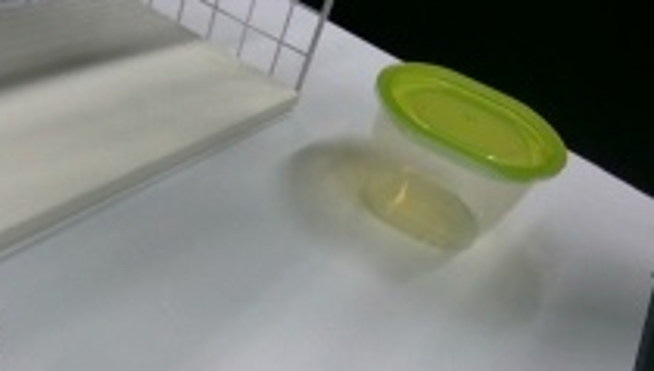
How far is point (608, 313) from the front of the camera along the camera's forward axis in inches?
14.60

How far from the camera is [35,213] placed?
250 mm

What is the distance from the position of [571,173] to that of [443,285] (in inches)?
8.59

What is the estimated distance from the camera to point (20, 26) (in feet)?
1.201

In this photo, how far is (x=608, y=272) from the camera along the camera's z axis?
40.8 centimetres

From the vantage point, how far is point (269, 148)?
0.387 meters

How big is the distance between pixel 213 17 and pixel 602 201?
11.68 inches

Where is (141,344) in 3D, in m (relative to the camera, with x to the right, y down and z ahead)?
(-0.067, 0.057, 0.235)

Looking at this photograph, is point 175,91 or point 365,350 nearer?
point 365,350

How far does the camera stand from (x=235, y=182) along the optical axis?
0.344 m

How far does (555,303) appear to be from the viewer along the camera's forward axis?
0.359 metres

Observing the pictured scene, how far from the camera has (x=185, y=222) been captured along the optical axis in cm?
30.2

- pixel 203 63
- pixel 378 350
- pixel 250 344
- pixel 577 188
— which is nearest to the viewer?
pixel 250 344

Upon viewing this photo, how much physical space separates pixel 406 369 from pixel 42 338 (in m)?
0.144

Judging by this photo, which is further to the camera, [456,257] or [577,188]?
[577,188]

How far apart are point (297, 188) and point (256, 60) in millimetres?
140

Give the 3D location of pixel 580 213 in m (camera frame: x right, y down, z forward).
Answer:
(0.163, 0.020, 0.460)

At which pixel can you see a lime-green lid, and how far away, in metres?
[468, 144], 0.323 metres
